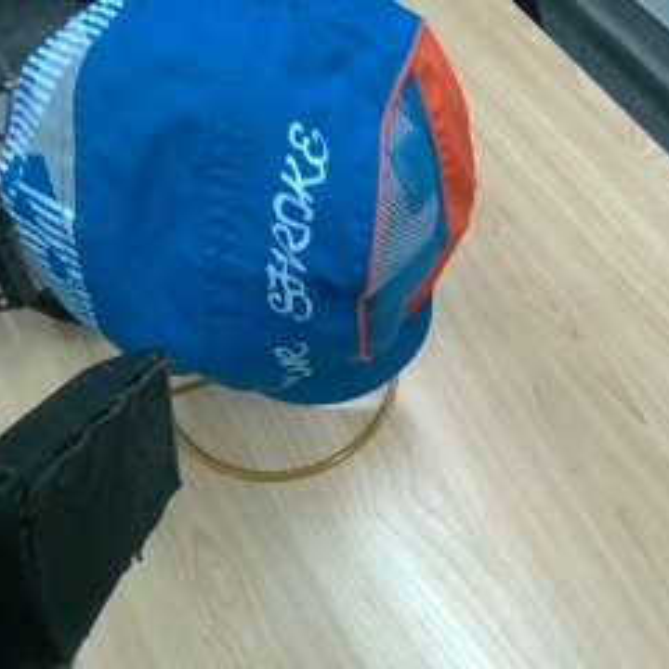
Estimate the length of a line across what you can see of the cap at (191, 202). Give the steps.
Real size: about 16.1 cm
Opposite edges: (4, 202), (472, 202)
Size in pixels = 472 - 4 = 468 px
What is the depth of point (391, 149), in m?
0.182
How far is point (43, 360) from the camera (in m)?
0.386
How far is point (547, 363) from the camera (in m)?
0.415
